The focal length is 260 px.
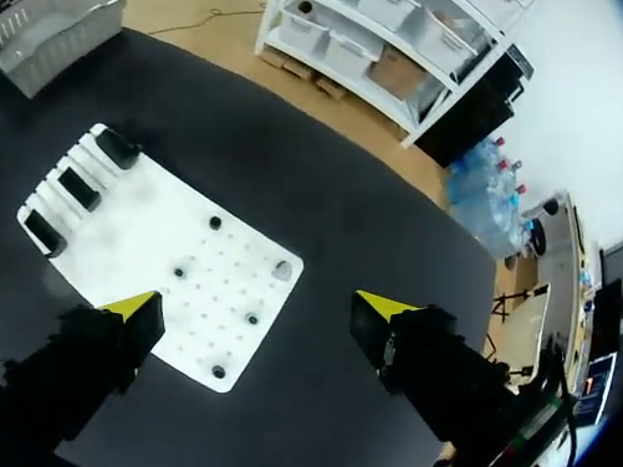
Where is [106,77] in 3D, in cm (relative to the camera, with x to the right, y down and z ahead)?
(-28.5, -21.9, 23.8)

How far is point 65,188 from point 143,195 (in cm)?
8.8

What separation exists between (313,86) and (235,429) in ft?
5.541

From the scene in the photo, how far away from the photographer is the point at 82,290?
17.5 centimetres

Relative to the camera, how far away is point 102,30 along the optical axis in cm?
22.5

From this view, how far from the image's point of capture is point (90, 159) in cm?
20.4

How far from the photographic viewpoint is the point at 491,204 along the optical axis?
1250 mm

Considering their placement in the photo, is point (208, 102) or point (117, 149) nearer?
point (117, 149)

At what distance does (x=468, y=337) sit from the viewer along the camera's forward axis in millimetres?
354

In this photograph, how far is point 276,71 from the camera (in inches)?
55.10

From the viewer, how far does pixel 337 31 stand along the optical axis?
1.137m

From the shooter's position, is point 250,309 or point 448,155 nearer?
point 250,309

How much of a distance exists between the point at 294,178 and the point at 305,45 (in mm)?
1412

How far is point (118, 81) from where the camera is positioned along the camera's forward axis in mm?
245

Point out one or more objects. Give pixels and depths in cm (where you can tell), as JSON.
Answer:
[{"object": "board", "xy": [136, 239], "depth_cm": 21.1}, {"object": "box", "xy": [54, 25]}]

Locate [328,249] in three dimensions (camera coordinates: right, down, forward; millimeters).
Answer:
(20, 17, 295)

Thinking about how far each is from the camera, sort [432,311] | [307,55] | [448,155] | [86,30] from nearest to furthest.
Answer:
1. [432,311]
2. [86,30]
3. [307,55]
4. [448,155]

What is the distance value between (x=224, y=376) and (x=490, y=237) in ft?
5.344
